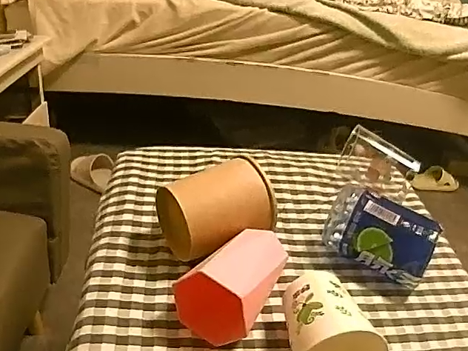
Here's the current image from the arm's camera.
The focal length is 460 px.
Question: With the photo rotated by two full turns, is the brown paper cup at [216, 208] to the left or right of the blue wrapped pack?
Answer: Left.

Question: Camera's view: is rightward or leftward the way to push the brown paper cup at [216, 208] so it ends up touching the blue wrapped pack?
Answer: Rightward.

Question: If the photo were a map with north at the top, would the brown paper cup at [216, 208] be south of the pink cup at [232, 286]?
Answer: No.

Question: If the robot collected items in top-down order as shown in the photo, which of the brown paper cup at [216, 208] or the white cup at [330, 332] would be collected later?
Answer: The white cup.

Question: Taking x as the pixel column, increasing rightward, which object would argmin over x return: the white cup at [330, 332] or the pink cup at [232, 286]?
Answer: The pink cup.

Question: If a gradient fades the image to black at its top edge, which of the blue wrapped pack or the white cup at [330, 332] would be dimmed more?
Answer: The blue wrapped pack.

